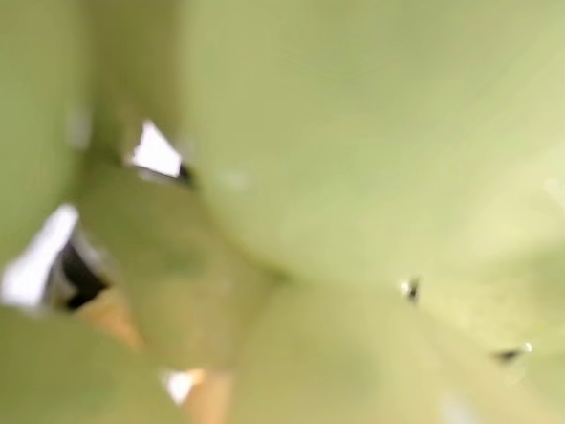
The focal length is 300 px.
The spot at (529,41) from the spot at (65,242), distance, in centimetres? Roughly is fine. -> 12
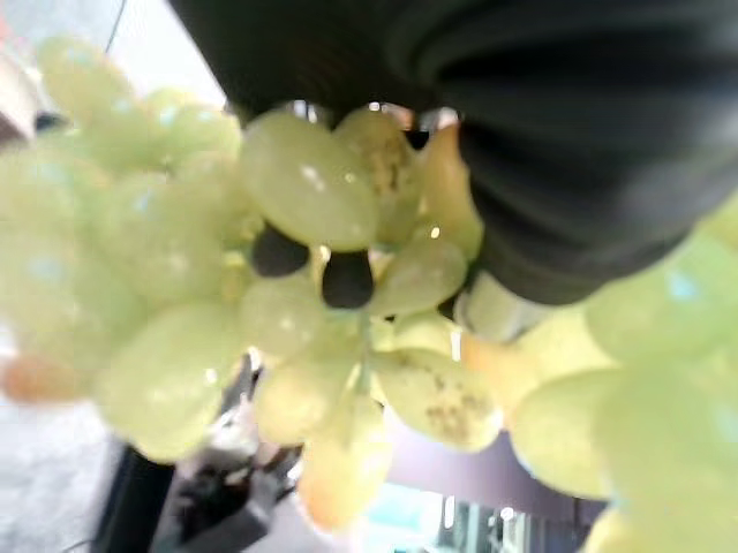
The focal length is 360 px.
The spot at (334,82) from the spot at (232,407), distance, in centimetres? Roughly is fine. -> 16
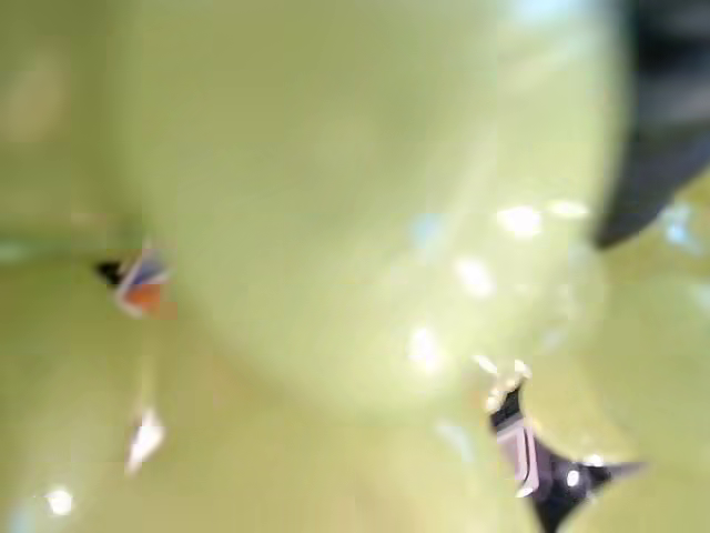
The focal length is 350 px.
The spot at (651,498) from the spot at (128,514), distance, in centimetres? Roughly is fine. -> 9
